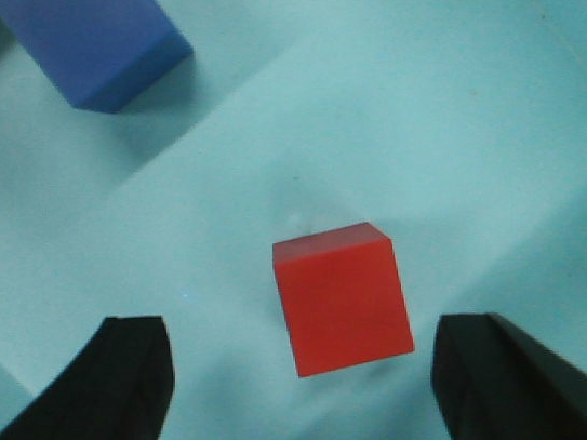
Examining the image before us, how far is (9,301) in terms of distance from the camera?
0.601ft

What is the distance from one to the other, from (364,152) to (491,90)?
5.0 cm

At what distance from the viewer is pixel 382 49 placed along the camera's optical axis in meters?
0.186

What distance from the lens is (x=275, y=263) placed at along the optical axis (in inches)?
6.27

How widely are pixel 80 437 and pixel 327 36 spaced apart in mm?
146

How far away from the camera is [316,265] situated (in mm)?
158

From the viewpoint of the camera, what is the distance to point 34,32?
14.3 cm

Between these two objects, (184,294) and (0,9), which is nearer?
(0,9)

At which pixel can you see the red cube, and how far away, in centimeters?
[341, 295], 16.0 centimeters

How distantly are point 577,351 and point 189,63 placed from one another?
177 millimetres

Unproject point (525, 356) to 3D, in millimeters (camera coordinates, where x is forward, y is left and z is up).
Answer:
(96, -41, -24)

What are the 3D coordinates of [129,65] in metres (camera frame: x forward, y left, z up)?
(0.147, 0.045, 0.043)

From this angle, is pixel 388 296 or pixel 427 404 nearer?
pixel 388 296

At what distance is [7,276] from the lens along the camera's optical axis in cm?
18.2

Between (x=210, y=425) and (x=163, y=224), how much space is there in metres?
0.075

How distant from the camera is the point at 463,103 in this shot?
19.0cm

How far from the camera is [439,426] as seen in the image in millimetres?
198

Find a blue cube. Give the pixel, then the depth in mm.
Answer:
[93,31], 145 mm

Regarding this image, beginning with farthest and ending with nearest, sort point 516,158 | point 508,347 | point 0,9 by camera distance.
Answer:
1. point 516,158
2. point 0,9
3. point 508,347
